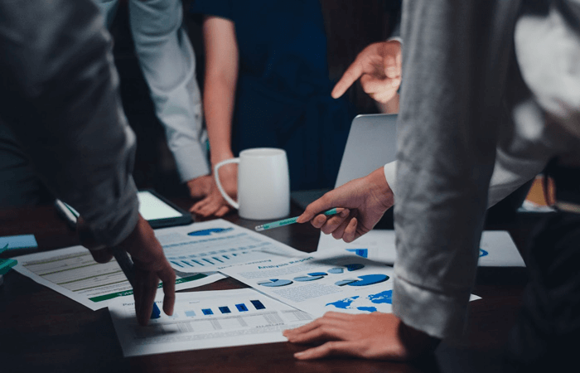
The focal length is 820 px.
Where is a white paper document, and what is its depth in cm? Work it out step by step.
Location: (90, 276)
Endpoints: (14, 268), (223, 278)
Span in pixels = √((223 - 14)² + (278 - 268)²) = 209 px
Physical span ≈ 27.0 cm
Depth = focal length · physical span / span in pixels = 820 · 27.0 / 209 = 105.9 cm
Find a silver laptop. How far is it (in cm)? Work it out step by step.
Location: (360, 152)
Endpoints: (302, 207), (396, 118)
Span in pixels = √((396 - 302)² + (207 - 118)²) = 129 px
Physical span ≈ 18.8 cm
Depth = focal length · physical span / span in pixels = 820 · 18.8 / 129 = 119.5 cm
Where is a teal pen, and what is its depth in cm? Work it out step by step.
Location: (288, 221)
Endpoints: (255, 229), (337, 211)
Span in pixels = √((337 - 255)² + (229 - 211)²) = 84 px
Physical span ≈ 11.9 cm
Depth = focal length · physical span / span in pixels = 820 · 11.9 / 84 = 116.2 cm
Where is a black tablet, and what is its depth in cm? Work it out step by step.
Location: (147, 210)
Endpoints: (56, 209), (190, 214)
Span in pixels = √((190 - 56)² + (214 - 209)²) = 134 px
Physical span ≈ 21.6 cm
Depth = focal length · physical span / span in pixels = 820 · 21.6 / 134 = 132.2 cm
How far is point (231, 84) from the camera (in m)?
1.69
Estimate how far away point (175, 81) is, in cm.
172.4
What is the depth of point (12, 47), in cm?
74.1
